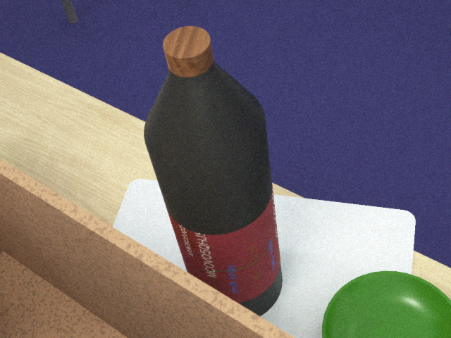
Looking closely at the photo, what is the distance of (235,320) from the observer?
1.334 ft

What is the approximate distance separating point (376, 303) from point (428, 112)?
1088 millimetres

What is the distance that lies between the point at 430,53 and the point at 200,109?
1441 mm

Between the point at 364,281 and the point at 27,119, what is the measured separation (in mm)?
462

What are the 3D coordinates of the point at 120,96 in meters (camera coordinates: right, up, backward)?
(-0.276, 0.190, -1.785)

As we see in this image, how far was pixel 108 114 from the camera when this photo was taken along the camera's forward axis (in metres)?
0.833

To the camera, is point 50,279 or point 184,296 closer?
point 184,296

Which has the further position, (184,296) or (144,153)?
(144,153)

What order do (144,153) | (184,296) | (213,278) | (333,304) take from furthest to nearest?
(144,153) → (333,304) → (213,278) → (184,296)

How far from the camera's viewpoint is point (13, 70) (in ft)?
2.964

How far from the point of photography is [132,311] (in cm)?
55.4

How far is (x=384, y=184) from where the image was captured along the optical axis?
1.516 meters

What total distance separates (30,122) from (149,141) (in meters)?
0.411

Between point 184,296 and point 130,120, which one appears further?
point 130,120

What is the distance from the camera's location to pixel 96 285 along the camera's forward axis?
565mm

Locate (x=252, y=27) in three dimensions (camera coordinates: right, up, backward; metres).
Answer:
(0.075, 0.393, -1.890)

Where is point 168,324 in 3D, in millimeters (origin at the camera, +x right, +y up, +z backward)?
(-43, -117, -512)

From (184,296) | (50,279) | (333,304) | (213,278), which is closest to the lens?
(184,296)

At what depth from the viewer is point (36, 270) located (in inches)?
26.93

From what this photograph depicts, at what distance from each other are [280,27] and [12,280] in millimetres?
1336

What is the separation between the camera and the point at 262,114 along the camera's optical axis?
1.580 ft

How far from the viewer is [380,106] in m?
1.658

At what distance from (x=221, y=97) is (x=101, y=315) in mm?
295
